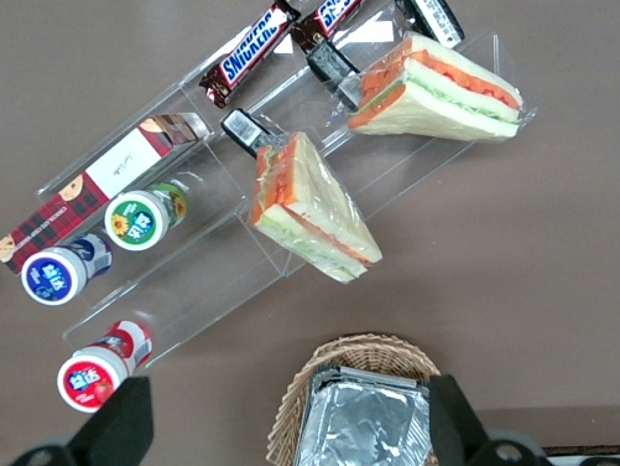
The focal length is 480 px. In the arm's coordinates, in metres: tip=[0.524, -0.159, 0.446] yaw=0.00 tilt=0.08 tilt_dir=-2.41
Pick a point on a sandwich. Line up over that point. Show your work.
Sandwich: at (422, 91)
Going straight down, the gripper lands at: (330, 230)
Gap right in the image ≈ 0.068 m
Gap up in the image ≈ 0.105 m
Image right, in the arm's axes = (cos(yaw), sin(yaw)) = (cos(0.00), sin(0.00)) = (1.000, 0.000)
Image up, in the arm's axes = (-sin(yaw), cos(yaw)) = (0.000, 1.000)
Move = gap right × image right + gap up × image up = 0.068 × (1.000, 0.000) + 0.105 × (0.000, 1.000) = (0.068, 0.105) m
Target = tip + move = (0.524, -0.159) + (0.068, 0.105) = (0.592, -0.054) m
Length of the move = √(0.068² + 0.105²) = 0.125 m
Lined up before moving (within 0.02 m)? 0.125 ≥ 0.02, so no
